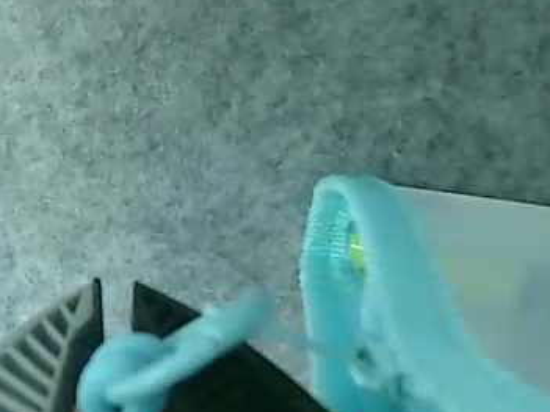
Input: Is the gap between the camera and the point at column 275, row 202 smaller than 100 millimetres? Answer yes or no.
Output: No.
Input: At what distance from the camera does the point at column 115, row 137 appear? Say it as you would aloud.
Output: One hundred ninety-five millimetres.
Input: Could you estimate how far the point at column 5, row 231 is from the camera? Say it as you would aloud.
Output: Two hundred three millimetres.
